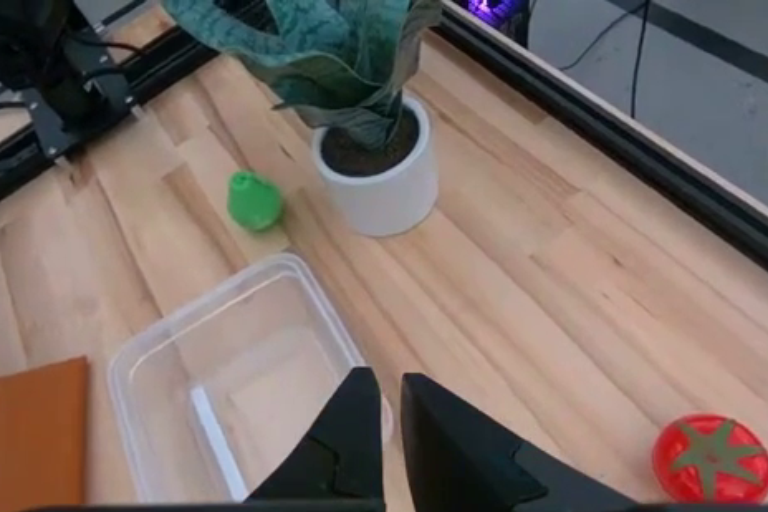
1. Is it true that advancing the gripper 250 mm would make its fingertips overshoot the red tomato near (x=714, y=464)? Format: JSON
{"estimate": true}
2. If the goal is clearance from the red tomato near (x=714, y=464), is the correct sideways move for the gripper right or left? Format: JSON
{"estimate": "left"}
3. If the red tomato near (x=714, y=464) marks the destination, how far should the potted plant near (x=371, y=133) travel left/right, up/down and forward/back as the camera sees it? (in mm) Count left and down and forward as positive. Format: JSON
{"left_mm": -175, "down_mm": 207, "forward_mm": -102}
